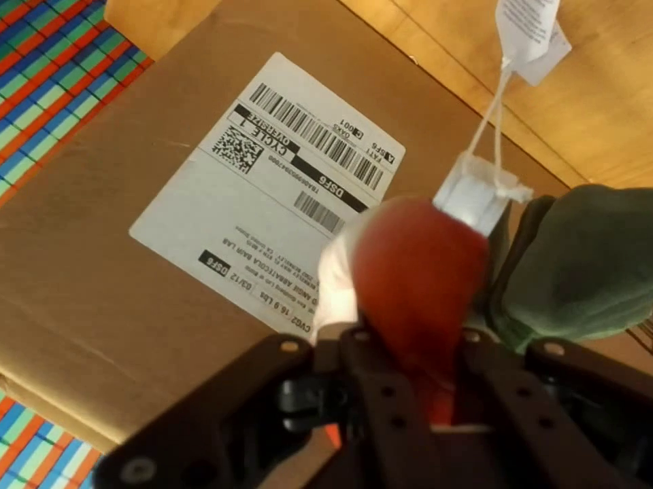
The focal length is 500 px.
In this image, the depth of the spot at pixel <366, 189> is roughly 30 cm.
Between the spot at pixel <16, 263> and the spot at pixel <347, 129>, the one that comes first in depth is the spot at pixel <16, 263>.
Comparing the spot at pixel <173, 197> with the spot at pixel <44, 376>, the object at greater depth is the spot at pixel <173, 197>.
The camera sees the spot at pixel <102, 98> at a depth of 73 cm.
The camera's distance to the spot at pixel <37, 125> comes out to 67 cm.
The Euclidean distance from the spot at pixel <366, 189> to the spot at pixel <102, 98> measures 60 cm.
